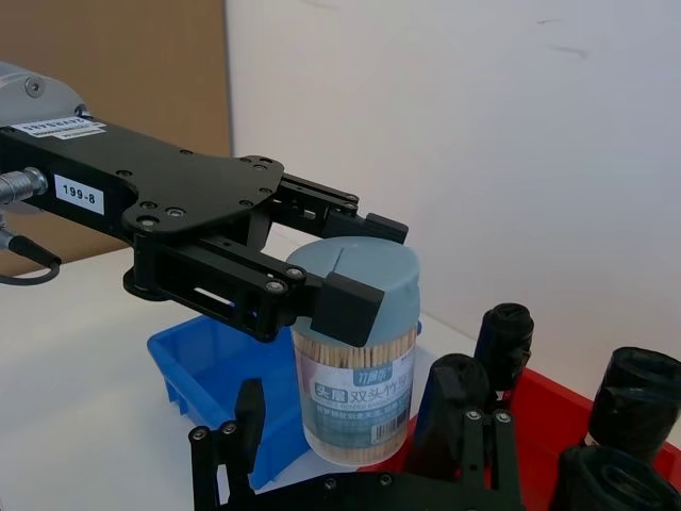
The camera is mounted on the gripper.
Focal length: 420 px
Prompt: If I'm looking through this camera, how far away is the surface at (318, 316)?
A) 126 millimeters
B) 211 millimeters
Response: A

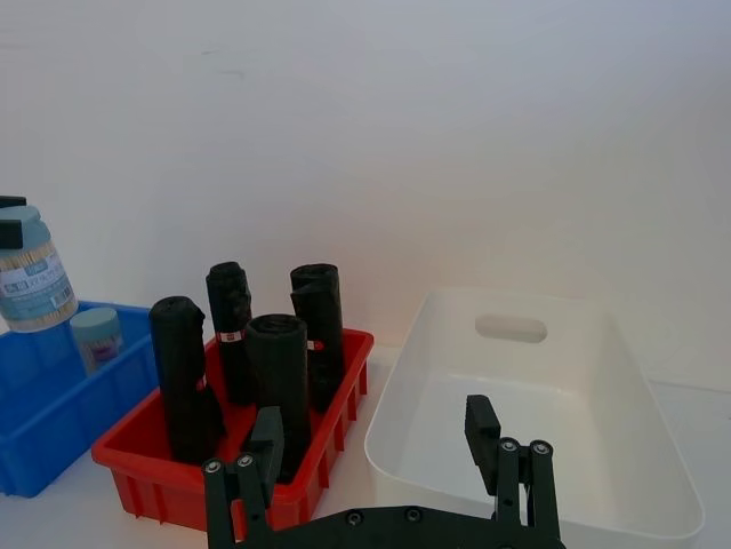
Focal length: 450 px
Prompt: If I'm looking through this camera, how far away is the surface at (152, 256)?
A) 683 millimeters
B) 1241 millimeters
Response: A

